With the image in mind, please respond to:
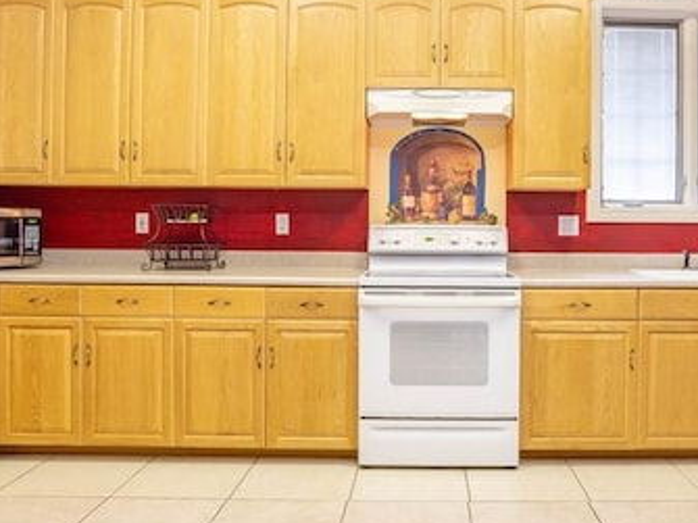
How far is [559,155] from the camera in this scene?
3392 mm

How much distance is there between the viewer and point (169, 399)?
3.37 meters

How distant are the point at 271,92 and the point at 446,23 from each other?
38.8 inches

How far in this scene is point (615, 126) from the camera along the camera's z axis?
3775 mm

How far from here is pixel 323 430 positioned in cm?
329

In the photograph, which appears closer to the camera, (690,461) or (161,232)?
(690,461)

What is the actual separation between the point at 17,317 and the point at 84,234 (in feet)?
2.38

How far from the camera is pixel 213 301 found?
3.32 metres

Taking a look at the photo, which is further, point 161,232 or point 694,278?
point 161,232

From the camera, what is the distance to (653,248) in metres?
3.66

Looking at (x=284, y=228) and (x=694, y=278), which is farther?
(x=284, y=228)

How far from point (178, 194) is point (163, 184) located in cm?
30

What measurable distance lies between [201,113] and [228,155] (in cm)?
26

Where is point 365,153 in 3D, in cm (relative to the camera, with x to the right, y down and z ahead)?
(10, -58, 354)

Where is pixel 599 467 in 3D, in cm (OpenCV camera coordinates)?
(120, 99, 312)

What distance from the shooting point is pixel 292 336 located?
3.30 metres

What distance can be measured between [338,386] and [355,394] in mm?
90

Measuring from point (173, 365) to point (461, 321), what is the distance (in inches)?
54.9

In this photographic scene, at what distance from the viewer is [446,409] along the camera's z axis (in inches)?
125

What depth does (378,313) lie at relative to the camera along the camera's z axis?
10.5 ft

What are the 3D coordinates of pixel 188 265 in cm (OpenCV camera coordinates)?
(-81, 2, 359)
